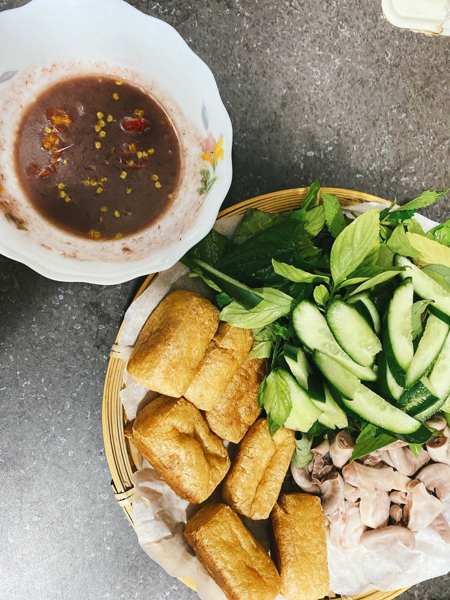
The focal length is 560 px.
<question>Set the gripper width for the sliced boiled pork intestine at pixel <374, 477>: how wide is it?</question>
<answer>0.7 in.</answer>
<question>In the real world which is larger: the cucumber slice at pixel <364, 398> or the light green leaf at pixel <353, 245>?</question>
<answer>The cucumber slice.</answer>
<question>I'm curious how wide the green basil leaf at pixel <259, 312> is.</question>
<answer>0.9 in.</answer>
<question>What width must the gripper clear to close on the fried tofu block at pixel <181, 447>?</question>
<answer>1.7 in.</answer>
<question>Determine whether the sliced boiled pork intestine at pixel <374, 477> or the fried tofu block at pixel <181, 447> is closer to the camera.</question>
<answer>The fried tofu block.</answer>
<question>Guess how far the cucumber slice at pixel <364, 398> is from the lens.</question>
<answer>13.3 in.</answer>
